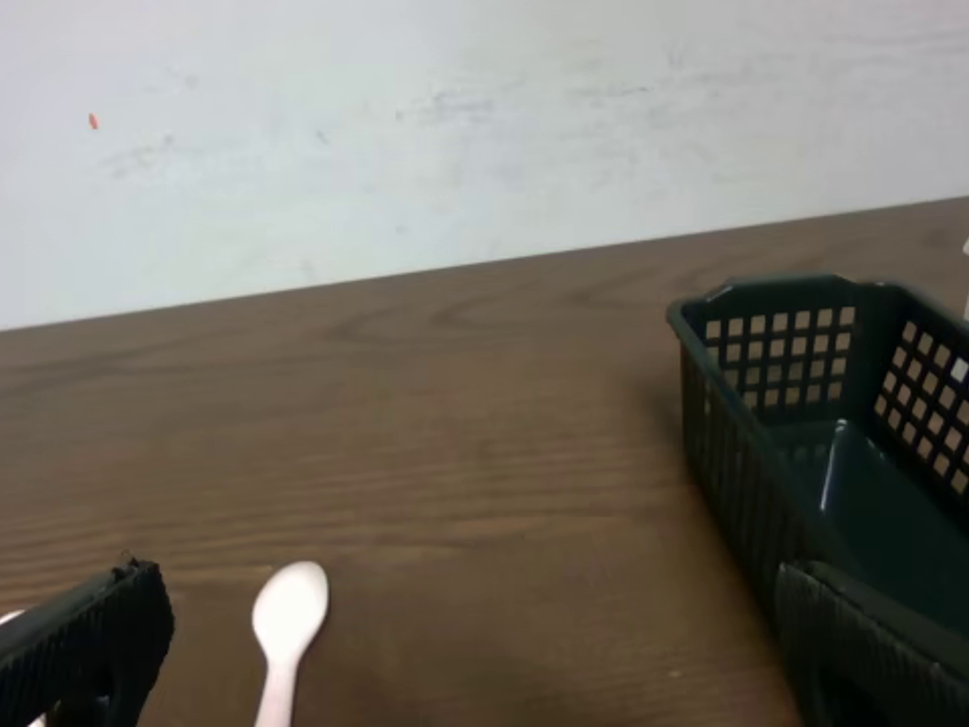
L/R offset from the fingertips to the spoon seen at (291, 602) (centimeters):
7.8 left
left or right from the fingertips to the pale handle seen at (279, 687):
left
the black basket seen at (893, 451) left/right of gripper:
right
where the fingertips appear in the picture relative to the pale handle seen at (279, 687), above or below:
above
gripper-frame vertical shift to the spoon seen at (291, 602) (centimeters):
15.4 down
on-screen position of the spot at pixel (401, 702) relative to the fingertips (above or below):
below
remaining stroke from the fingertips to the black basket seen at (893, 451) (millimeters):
216
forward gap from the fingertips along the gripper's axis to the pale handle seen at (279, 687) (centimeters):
11.1
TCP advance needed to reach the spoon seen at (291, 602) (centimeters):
14.7
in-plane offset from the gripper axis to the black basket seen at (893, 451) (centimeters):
22.5 right, then 11.9 down
